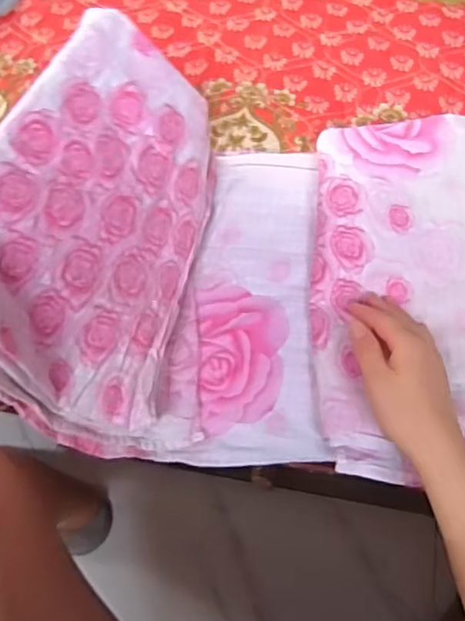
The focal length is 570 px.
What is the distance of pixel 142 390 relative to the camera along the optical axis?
1.634 feet

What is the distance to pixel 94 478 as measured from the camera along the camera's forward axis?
98.8 centimetres

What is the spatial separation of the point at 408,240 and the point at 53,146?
13.07 inches

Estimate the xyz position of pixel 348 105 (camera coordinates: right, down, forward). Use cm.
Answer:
(14.7, -26.1, 68.9)

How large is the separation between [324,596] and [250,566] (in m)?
0.11

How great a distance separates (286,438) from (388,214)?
0.763 feet

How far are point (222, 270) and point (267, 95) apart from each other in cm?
26.0

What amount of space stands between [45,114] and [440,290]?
382 millimetres

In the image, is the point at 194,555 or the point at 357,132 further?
the point at 194,555

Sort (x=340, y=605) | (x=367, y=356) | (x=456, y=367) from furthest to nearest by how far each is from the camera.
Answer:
(x=340, y=605) > (x=456, y=367) > (x=367, y=356)

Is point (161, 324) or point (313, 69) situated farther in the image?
point (313, 69)

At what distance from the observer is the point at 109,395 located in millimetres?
487

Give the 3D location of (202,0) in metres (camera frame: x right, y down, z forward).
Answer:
(-0.048, -0.463, 0.803)

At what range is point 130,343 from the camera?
0.51m

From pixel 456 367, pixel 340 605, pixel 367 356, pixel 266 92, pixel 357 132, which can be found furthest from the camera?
pixel 340 605

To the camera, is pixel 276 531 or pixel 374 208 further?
pixel 276 531

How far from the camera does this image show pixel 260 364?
0.54 metres

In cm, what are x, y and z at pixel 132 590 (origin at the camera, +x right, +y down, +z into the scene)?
(-13.9, 39.4, 92.6)

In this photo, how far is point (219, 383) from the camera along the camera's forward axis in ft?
1.80

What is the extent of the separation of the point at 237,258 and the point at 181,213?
0.252 ft

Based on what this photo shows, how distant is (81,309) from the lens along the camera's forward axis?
0.48 m

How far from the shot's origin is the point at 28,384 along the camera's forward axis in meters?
0.43

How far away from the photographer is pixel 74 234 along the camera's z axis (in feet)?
1.55
